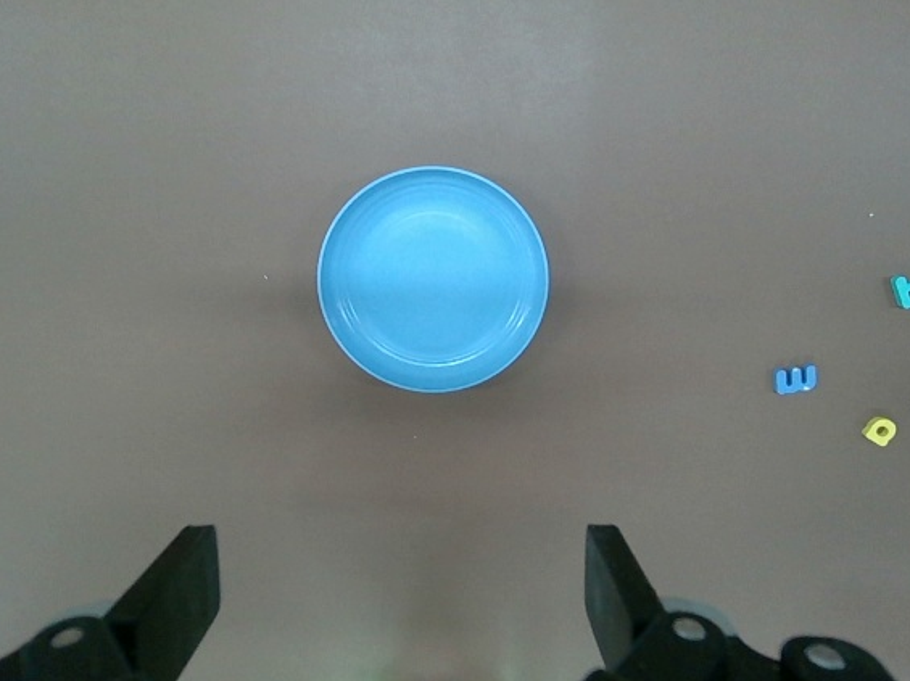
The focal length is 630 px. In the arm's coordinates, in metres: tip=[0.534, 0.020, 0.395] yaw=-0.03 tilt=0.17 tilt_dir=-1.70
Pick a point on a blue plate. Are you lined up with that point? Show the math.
Blue plate: at (432, 272)
Going straight down, the gripper lands at: (438, 258)
Offset right in the image ≈ -0.006 m
Offset up in the image ≈ -0.012 m
Image right, in the arm's axes = (cos(yaw), sin(yaw)) = (cos(-0.03), sin(-0.03)) = (1.000, -0.030)
Image up, in the arm's axes = (-sin(yaw), cos(yaw)) = (0.030, 1.000)
Move = offset right * image right + offset up * image up = -0.006 * (1.000, -0.030) + (-0.012) * (0.030, 1.000) = (-0.006, -0.012) m
New position = tip + move = (0.534, 0.020) + (-0.006, -0.012) = (0.528, 0.008) m
Length of the move = sqrt((-0.006)^2 + (-0.012)^2) = 0.013 m
Lined up (within 0.02 m)? 0.013 < 0.02, so yes
